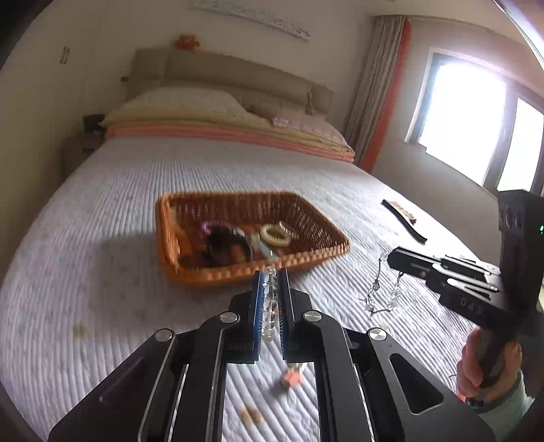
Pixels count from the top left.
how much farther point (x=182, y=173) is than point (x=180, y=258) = 11.3 in
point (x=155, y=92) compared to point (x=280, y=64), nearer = point (x=155, y=92)
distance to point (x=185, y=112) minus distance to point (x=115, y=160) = 15.4 in
